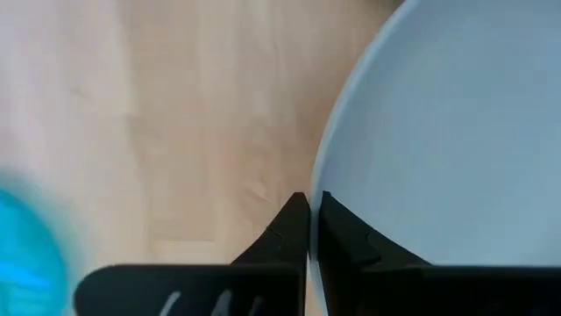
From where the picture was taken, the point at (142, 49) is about 180 millimeters away.
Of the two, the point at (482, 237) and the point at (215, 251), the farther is the point at (215, 251).
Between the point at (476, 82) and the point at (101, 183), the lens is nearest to the point at (476, 82).
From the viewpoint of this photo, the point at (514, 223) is 140 millimeters away.
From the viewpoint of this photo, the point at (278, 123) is 180 millimeters away.
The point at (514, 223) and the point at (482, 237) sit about 18 millimeters from each other.
